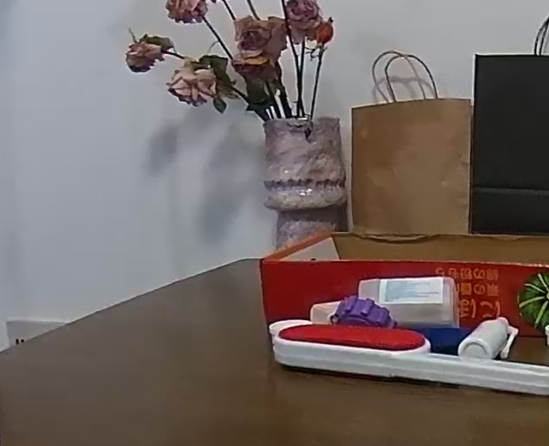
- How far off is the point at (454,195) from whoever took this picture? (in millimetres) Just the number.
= 935
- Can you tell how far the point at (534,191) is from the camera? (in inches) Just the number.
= 33.4
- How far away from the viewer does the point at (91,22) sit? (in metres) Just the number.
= 1.354
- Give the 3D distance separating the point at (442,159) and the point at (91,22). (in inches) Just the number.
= 34.0
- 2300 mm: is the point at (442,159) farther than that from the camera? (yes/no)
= No
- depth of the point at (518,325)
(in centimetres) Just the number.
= 56.3
